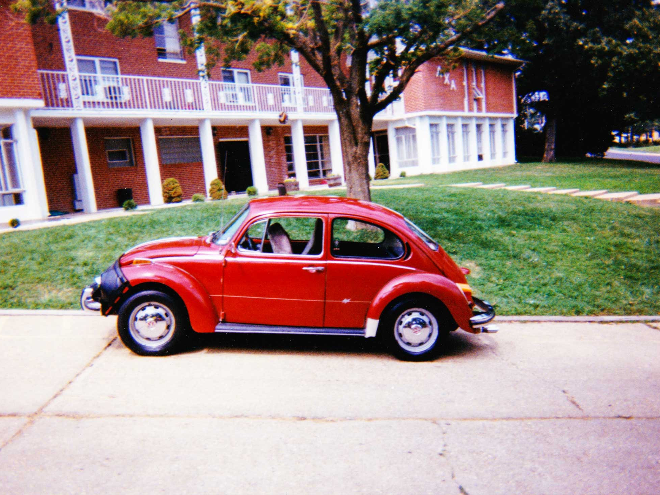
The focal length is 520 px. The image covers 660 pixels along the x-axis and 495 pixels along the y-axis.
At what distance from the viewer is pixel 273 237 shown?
18.0 feet

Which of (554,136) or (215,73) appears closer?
(215,73)

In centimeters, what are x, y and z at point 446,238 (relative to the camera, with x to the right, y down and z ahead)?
(219, -17, 978)

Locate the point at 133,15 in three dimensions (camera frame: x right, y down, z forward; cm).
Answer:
(-347, -410, 921)

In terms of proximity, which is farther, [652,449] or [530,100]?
[530,100]

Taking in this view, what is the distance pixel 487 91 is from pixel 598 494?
1348 inches

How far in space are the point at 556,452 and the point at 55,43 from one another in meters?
19.3

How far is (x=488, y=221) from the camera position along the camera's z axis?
35.6 ft

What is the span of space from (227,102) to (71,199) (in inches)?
272

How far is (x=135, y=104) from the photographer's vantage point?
18.2 m

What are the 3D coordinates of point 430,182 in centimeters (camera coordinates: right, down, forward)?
(399, -257, 2071)

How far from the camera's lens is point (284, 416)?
13.4ft

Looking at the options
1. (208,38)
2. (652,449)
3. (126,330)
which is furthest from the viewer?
(208,38)

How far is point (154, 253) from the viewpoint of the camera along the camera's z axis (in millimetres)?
5379

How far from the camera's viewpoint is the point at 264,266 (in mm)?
5279

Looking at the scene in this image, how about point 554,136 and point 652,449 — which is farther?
point 554,136

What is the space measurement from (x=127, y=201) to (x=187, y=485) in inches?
577

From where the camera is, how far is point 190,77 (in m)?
21.1

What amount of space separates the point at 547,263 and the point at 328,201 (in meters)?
4.79

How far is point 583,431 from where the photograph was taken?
13.0 ft

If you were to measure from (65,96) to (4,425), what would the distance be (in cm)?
1498

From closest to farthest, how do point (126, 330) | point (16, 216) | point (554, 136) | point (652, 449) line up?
point (652, 449)
point (126, 330)
point (16, 216)
point (554, 136)

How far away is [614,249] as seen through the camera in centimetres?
933
